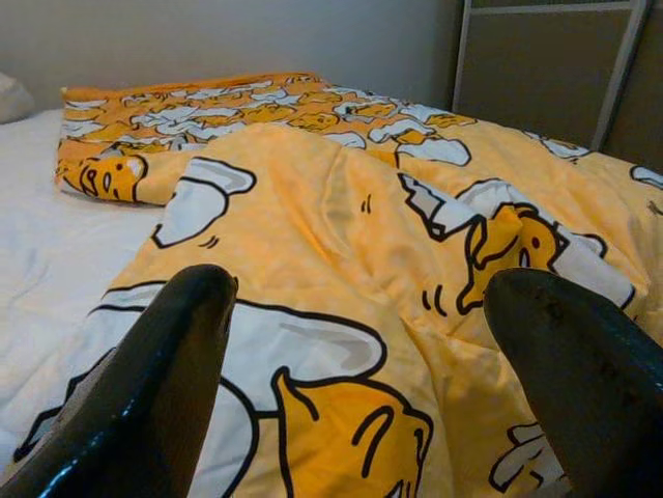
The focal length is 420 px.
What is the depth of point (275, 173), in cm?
50.2
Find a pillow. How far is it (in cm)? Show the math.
Position in the image: (17, 104)
Endpoints: (17, 80), (17, 119)
Span in pixels = 119 − 80 = 39 px
True span ≈ 9.5 cm
Distance from the camera = focal length × true span ÷ span in pixels = 420 × 9.5 ÷ 39 = 102.3 cm
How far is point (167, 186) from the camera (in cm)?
54.4
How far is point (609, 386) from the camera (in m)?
0.07
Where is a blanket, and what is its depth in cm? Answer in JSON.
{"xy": [369, 384], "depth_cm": 31.8}
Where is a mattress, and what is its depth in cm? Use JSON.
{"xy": [54, 241], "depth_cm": 50.0}
